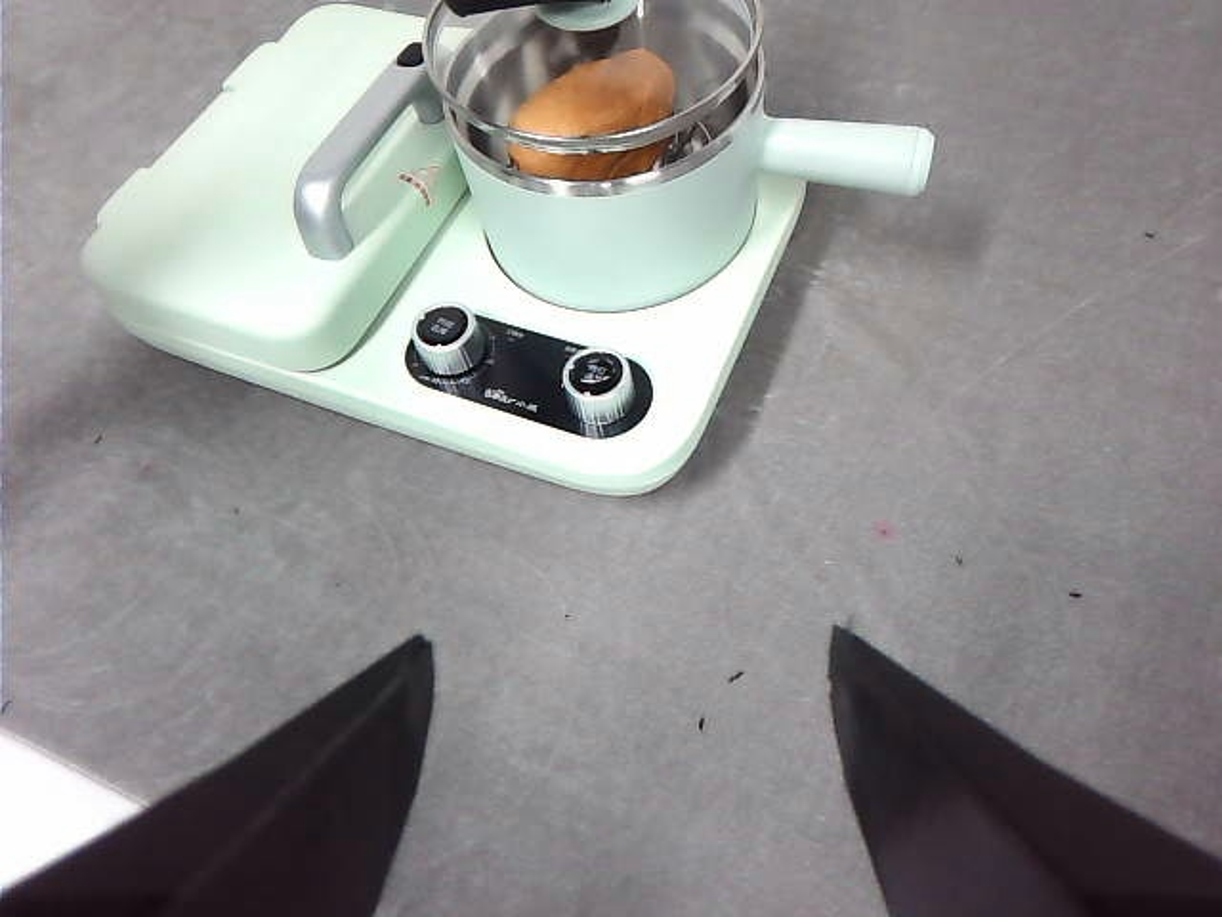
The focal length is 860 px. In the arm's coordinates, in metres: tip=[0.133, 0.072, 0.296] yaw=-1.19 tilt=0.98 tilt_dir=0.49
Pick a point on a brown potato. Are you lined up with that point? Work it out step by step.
Brown potato: pixel (596, 100)
Going straight down, the gripper lands at: (732, 915)
Offset right in the image ≈ -0.036 m
Offset up in the image ≈ 0.330 m
Image right, in the arm's axes = (cos(yaw), sin(yaw)) = (cos(-1.19), sin(-1.19)) = (0.372, -0.928)
Image up, in the arm's axes = (-sin(yaw), cos(yaw)) = (0.928, 0.372)
Move = offset right · image right + offset up · image up = -0.036 · (0.372, -0.928) + 0.330 · (0.928, 0.372) = (0.293, 0.156) m
Target = tip + move = (0.133, 0.072) + (0.293, 0.156) = (0.426, 0.228) m
Distance to move = √(0.293² + 0.156²) = 0.332 m
Lined up (within 0.02 m)? 0.332 ≥ 0.02, so no
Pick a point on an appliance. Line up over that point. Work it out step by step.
Appliance: pixel (575, 430)
Going straight down, the gripper lands at: (732, 915)
Offset right in the image ≈ -0.059 m
Offset up in the image ≈ 0.199 m
Image right, in the arm's axes = (cos(yaw), sin(yaw)) = (cos(-1.19), sin(-1.19)) = (0.372, -0.928)
Image up, in the arm's axes = (-sin(yaw), cos(yaw)) = (0.928, 0.372)
Move = offset right · image right + offset up · image up = -0.059 · (0.372, -0.928) + 0.199 · (0.928, 0.372) = (0.163, 0.129) m
Target = tip + move = (0.133, 0.072) + (0.163, 0.129) = (0.296, 0.201) m
Distance to move = √(0.163² + 0.129²) = 0.208 m
Lined up before moving (within 0.02 m)? 0.208 ≥ 0.02, so no
